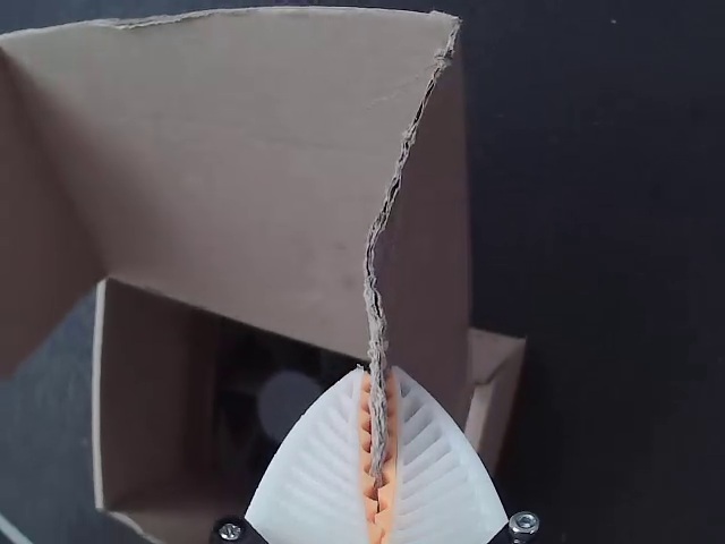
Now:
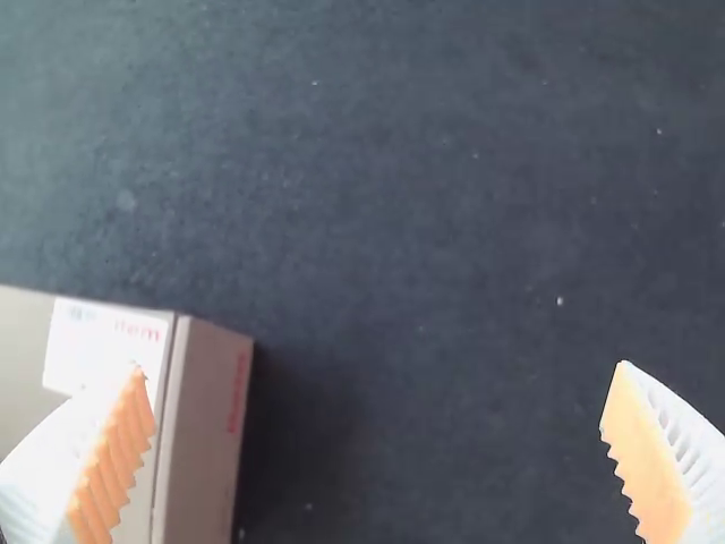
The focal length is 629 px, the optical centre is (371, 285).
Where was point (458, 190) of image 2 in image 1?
out of view
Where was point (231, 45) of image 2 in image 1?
out of view
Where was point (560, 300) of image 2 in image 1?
out of view
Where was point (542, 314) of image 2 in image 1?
out of view
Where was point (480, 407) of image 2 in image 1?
out of view
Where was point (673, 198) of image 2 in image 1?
out of view
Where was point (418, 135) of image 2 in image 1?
out of view
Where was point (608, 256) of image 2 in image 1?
out of view
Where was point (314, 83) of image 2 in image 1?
[611, 20]
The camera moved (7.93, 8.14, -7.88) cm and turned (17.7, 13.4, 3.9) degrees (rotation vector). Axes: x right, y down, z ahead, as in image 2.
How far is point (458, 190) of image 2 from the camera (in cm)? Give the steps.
Same point in image 1: out of view, so can't triangulate
Estimated depth: about 34.4 cm
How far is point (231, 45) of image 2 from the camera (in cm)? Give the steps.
Same point in image 1: out of view, so can't triangulate
Estimated depth: about 39.2 cm
